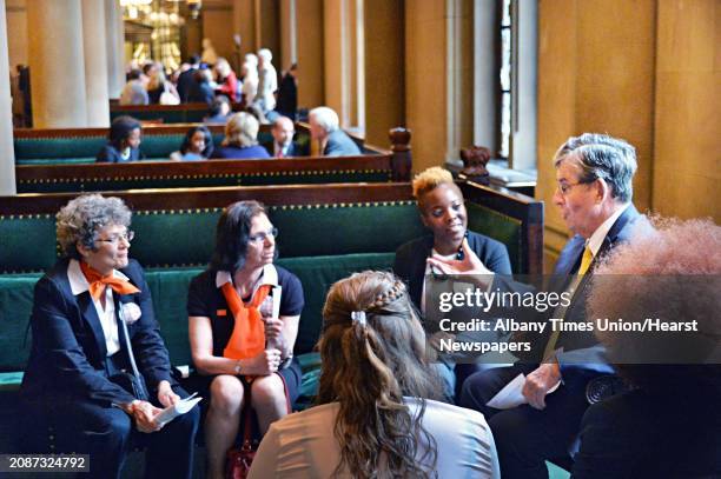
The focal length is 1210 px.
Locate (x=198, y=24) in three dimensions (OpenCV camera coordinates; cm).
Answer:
(-682, -907, 5097)

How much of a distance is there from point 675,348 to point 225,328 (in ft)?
7.94

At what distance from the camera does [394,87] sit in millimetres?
12039

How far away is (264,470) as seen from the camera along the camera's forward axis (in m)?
2.26

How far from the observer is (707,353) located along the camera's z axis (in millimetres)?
2076

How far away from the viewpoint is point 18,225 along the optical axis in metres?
5.07

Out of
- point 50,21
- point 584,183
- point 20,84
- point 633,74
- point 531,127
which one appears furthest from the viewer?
point 20,84

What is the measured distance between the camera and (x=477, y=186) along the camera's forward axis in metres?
5.54

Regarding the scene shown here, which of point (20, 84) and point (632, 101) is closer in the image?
point (632, 101)

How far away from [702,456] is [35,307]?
2544 millimetres

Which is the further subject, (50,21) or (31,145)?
(50,21)

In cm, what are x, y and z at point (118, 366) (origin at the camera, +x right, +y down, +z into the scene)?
(-83, 43, 414)

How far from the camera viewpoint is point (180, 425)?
4035 millimetres

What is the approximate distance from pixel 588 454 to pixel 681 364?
275mm

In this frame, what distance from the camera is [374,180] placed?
7441 mm

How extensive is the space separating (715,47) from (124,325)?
2774 mm

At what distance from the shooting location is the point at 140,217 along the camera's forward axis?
5.27 metres

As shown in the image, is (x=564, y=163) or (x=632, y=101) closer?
(x=564, y=163)

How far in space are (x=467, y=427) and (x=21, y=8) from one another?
23603mm

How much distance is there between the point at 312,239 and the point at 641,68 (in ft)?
6.21

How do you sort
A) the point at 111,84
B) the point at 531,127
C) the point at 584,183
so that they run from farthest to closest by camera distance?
the point at 111,84 > the point at 531,127 > the point at 584,183

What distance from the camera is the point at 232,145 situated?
8.87m

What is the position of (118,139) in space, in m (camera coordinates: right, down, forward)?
(-1.83, -0.76, 9.14)
